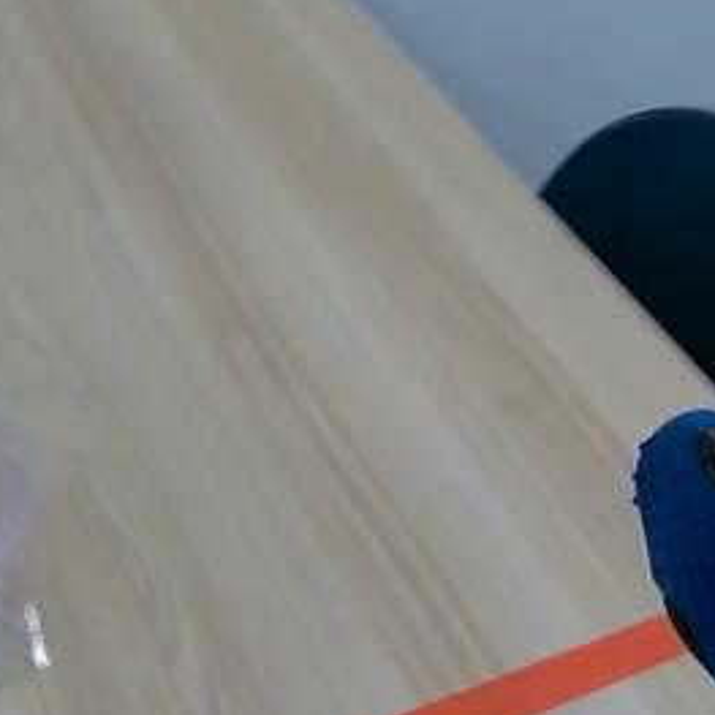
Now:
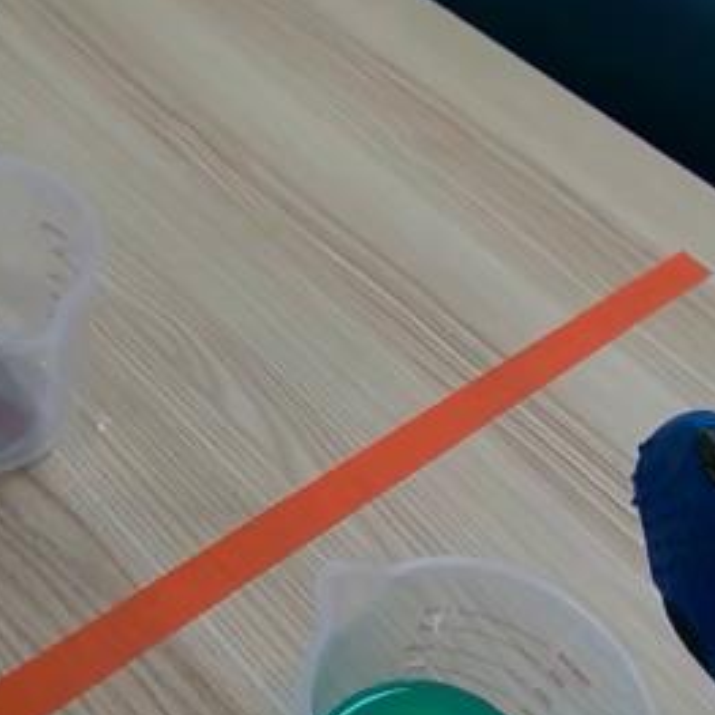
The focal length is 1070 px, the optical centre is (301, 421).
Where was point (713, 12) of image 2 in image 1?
out of view
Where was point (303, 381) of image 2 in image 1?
[266, 657]
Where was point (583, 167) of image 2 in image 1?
hidden
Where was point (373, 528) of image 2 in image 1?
out of view
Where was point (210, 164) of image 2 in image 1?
[261, 384]
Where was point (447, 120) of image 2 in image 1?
[533, 373]
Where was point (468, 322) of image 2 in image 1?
[473, 621]
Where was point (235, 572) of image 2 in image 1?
out of view
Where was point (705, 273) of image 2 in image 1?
out of view
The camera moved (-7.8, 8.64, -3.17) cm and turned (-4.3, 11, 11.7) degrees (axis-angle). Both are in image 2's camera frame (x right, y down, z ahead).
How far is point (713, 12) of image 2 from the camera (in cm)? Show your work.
In image 1: out of view, so can't triangulate
Estimated depth ~ 60.4 cm
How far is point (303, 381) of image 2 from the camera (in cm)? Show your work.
In image 1: (266, 657)
Lens distortion: small
Corrected for the turn = (266, 657) rotated by (4.3, -11, -11.7) degrees = (101, 602)
Shift in y = 602 - 381 = 221 px
Pixels from centre = 602 - 421 = 181 px
Depth = (focal length * move down - pixels from centre * move ahead) / shift = (1070 * 8.64 - 181 * (-3.17)) / 221 = (9244.8 - (-573.77)) / 221 = 9818.57 / 221 = 44.4 cm
